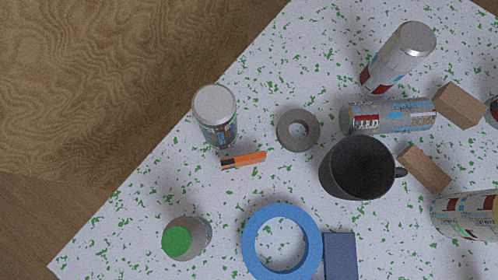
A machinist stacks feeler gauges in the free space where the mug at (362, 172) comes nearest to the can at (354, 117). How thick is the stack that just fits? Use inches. 0.6
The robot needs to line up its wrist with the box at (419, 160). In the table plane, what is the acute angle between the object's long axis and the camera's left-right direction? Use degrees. 47
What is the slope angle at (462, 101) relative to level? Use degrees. 0
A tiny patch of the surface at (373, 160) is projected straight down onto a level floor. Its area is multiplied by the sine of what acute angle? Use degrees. 5
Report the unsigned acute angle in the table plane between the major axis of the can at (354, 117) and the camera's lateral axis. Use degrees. 5
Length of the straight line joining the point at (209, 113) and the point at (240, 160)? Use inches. 4.2
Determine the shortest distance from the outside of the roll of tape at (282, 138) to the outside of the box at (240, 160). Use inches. 1.3
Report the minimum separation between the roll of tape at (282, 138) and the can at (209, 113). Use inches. 2.5
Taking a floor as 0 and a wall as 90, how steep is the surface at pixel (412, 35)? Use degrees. 0
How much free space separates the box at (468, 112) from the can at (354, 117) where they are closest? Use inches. 0.9
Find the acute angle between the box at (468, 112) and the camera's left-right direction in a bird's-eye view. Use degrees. 40
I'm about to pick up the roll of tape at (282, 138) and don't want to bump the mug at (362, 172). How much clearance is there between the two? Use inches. 0.9
